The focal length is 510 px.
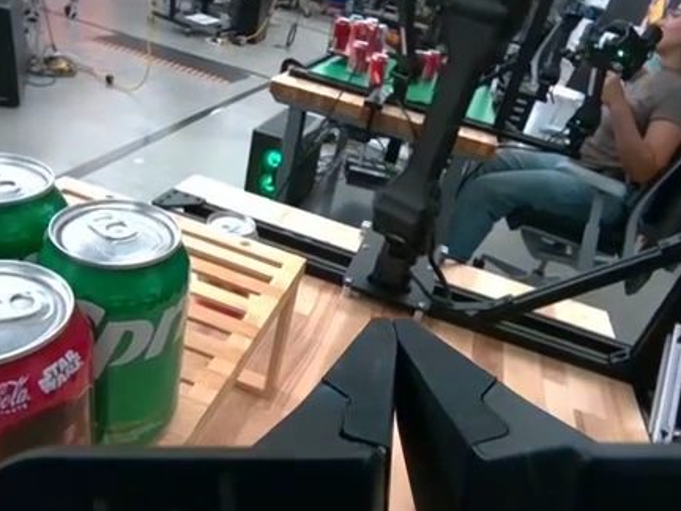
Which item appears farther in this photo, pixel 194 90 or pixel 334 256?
pixel 194 90

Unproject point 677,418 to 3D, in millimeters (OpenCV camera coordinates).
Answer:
(454, 220, 677)

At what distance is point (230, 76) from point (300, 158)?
2797 millimetres

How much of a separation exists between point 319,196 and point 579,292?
79.04 inches

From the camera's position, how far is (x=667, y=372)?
2.070 feet

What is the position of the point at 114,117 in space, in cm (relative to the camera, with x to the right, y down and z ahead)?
(-143.7, -87.6, 325.1)

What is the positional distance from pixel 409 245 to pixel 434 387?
2.039ft

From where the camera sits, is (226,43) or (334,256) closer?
(334,256)

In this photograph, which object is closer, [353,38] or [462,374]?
[462,374]

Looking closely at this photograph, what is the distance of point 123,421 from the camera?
243 mm

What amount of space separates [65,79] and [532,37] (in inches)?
128.69

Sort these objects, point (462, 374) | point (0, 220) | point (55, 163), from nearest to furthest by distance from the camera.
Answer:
1. point (462, 374)
2. point (0, 220)
3. point (55, 163)

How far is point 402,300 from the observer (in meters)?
0.724

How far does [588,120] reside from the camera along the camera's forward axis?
1764mm

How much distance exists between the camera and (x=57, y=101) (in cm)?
328.4

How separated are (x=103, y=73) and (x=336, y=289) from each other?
382.6cm

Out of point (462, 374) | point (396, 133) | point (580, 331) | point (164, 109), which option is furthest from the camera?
point (164, 109)

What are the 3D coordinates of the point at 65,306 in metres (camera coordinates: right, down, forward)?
(-0.098, 0.018, 0.182)

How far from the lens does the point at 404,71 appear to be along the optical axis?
5.731 feet

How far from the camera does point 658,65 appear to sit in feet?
5.740

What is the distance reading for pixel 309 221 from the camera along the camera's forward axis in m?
0.888

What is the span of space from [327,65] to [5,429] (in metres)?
1.950

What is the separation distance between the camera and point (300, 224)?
0.868m
